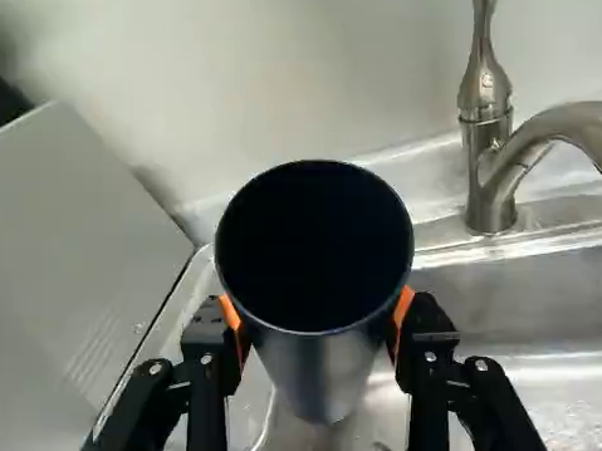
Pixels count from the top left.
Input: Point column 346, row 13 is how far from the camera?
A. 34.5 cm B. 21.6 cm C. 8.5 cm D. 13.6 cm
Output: A
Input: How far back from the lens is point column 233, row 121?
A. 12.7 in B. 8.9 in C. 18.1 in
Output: C
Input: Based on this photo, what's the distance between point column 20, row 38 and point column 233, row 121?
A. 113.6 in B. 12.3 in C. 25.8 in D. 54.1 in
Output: B
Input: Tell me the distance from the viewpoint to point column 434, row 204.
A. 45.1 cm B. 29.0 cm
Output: A
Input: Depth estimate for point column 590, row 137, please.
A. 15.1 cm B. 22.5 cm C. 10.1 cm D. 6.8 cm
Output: A
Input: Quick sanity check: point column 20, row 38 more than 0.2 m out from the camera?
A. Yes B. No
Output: A
